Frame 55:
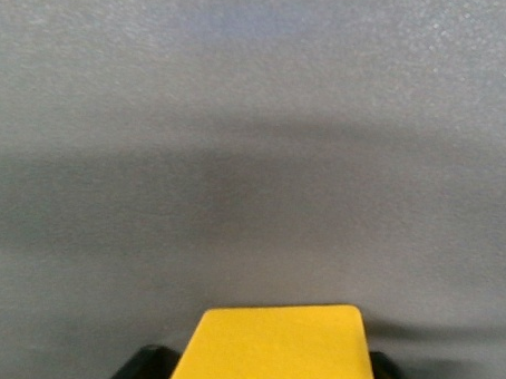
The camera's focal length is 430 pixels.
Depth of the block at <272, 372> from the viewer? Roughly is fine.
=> 10 centimetres
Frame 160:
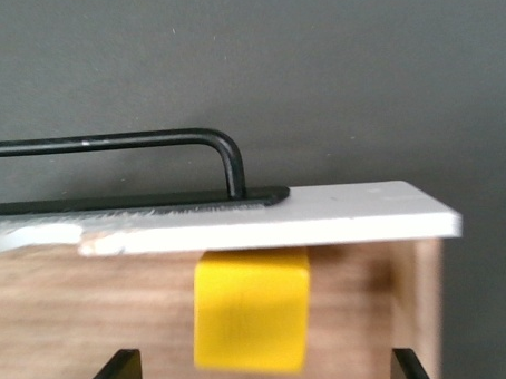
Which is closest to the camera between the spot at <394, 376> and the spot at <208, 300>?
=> The spot at <394, 376>
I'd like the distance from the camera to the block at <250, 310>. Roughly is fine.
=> 18 centimetres
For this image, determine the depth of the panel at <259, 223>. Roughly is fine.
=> 16 centimetres
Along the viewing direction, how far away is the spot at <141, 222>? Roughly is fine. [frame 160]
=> 18 centimetres
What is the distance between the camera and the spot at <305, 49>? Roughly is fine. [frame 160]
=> 32 centimetres
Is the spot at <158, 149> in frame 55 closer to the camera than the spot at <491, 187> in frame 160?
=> Yes
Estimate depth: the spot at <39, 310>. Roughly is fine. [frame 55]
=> 15 centimetres
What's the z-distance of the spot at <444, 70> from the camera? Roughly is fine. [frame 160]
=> 32 centimetres
